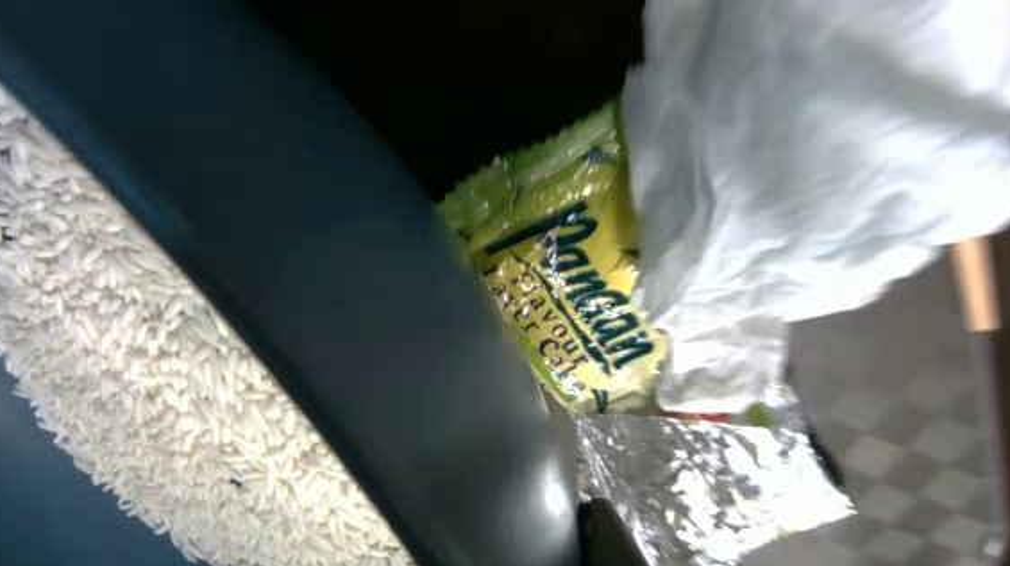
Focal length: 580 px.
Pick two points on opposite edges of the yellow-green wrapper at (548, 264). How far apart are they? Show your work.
True size ≈ 6.4 cm
Opposite edges: (525, 150), (579, 411)
Apparent size = √((579 − 525)² + (411 − 150)²) = 267 px
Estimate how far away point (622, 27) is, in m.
0.112
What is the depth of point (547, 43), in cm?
11.5
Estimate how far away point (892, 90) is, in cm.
8.8
